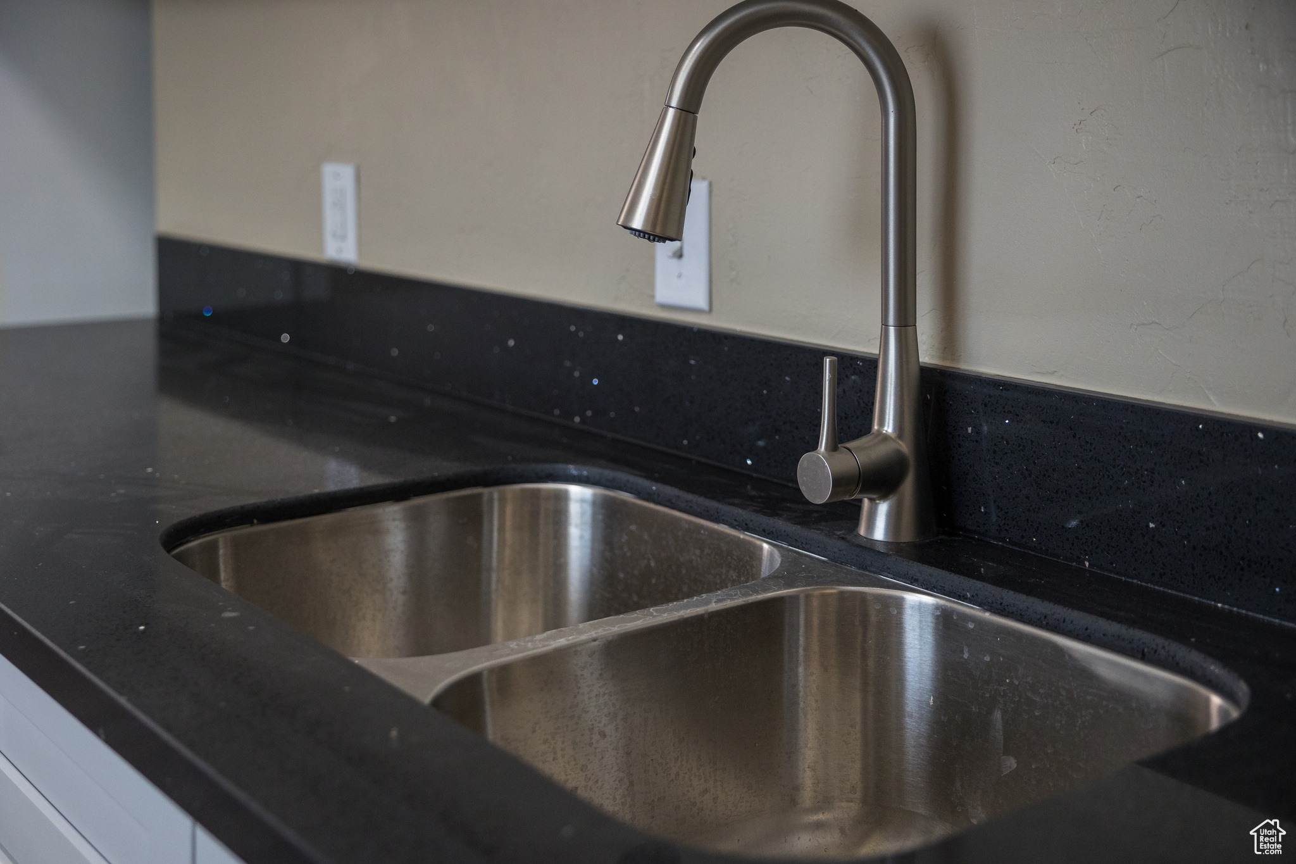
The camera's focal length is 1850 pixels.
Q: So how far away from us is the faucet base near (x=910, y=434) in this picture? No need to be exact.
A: Estimated at 1.37 meters.
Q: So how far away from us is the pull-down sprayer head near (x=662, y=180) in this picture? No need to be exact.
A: Estimated at 1.30 meters.
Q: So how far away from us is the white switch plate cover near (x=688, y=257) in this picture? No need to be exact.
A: Estimated at 1.63 meters.
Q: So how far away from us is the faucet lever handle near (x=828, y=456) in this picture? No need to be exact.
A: Estimated at 1.33 meters.
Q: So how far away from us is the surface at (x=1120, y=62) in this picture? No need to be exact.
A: Estimated at 1.30 meters.
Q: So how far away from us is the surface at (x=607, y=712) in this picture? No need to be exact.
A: Estimated at 1.27 meters.
